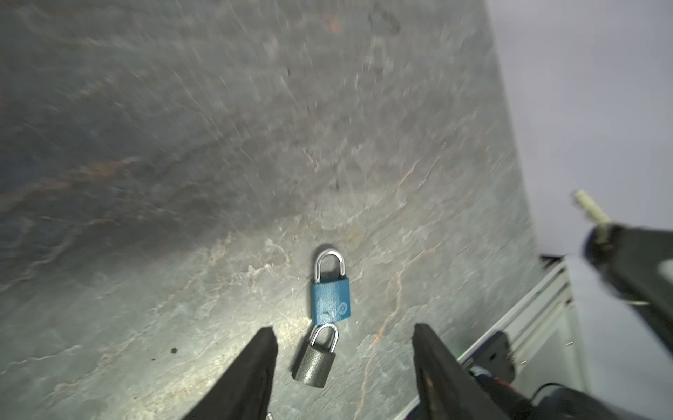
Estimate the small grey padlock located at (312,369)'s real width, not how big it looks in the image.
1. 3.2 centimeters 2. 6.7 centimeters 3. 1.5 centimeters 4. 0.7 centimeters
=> 1. 3.2 centimeters
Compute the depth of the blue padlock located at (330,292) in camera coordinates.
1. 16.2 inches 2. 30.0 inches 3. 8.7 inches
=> 3. 8.7 inches
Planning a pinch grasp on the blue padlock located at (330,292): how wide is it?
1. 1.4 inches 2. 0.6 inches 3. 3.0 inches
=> 1. 1.4 inches
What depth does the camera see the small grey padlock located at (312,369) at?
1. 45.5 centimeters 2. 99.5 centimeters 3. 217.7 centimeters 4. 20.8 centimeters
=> 4. 20.8 centimeters
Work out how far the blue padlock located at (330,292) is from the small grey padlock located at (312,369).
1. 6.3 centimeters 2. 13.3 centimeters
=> 1. 6.3 centimeters
